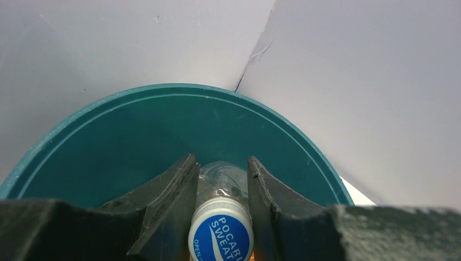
How far do I shift left or right to line up with the blue-and-white cap at <222, 233>?
Answer: Something like 0.3 cm right.
Are my fingertips within 9 cm of the teal bin at <82, 122>? True or false?
Answer: false
